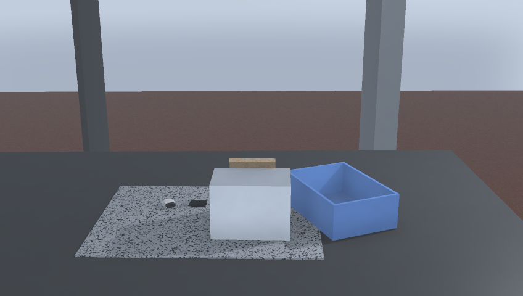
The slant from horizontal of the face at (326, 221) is 90 degrees.
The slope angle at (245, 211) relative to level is 90 degrees.
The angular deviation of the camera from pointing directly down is 73 degrees.
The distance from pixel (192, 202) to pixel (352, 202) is 28 cm.
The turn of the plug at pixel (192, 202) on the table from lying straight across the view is 9 degrees.
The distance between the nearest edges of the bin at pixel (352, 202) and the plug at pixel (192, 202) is 13 cm.
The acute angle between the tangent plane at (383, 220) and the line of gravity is 0 degrees.
